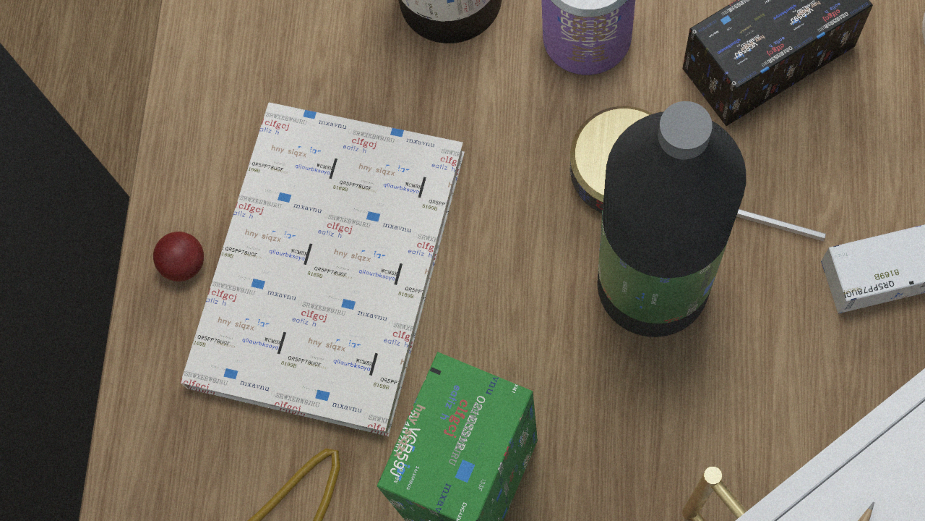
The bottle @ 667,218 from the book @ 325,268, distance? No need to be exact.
Around 13 inches, point to point.
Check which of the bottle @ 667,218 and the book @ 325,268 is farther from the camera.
The book is further away.
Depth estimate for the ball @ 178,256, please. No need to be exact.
The ball @ 178,256 sits about 43 inches away.
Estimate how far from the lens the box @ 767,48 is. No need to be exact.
Its depth is about 42 inches.
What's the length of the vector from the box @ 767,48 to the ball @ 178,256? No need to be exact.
That's roughly 19 inches.
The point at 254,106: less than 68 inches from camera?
Yes.
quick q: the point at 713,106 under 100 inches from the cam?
Yes.
